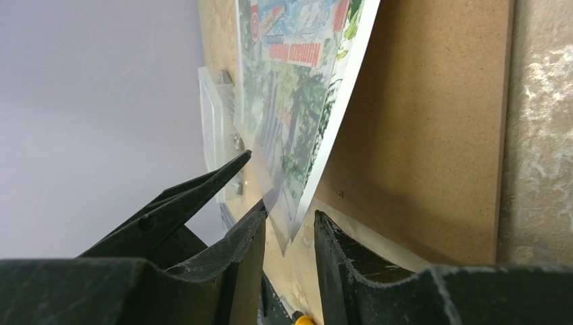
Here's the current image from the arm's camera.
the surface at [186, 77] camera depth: 72 centimetres.
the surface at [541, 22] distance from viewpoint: 8 centimetres.
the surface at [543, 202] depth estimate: 9 centimetres.
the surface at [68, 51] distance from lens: 62 centimetres.
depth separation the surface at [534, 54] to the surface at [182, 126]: 65 centimetres.
